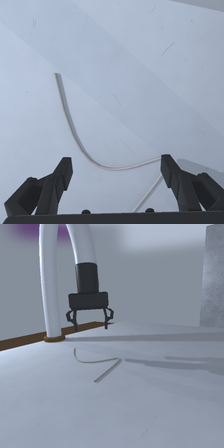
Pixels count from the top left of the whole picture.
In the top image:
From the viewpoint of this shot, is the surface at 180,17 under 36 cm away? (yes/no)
Yes
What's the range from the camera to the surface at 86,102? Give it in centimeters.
It's roughly 22.2 cm from the lens.
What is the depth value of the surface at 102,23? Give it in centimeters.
Around 19.0 cm.
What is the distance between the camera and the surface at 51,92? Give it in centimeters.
Roughly 21.7 cm.
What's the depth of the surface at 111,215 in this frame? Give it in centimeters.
Roughly 8.3 cm.
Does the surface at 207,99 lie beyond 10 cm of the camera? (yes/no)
Yes
